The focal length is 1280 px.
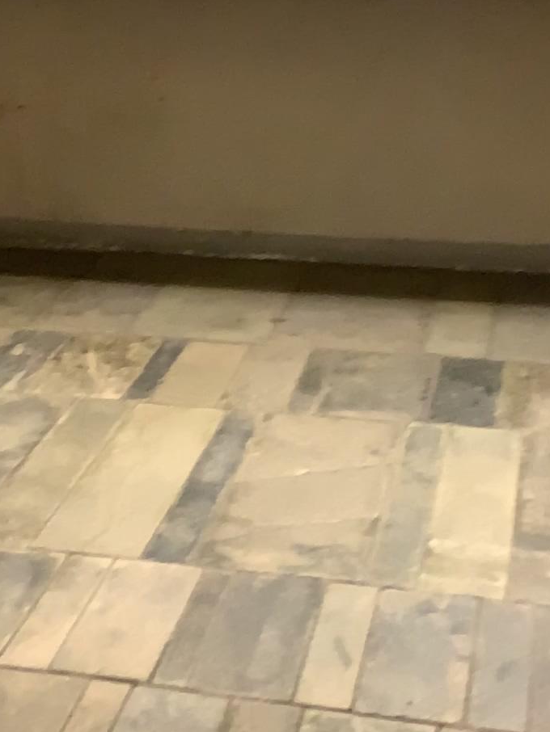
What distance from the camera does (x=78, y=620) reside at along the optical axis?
1.96 metres

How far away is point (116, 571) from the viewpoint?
208cm

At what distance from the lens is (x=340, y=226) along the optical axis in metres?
3.38

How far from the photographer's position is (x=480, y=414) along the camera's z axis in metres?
2.58

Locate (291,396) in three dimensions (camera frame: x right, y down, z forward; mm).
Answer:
(35, 63, 2677)

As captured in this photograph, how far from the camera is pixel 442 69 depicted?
125 inches

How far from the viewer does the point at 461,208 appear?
3297 millimetres

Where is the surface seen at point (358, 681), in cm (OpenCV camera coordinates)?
(12, 45, 182)

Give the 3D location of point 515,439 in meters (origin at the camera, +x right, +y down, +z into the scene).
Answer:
(0.47, 0.14, 2.48)

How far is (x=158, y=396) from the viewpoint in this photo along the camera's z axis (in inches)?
106

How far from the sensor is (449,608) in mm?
1978

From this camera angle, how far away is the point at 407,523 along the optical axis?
220 cm
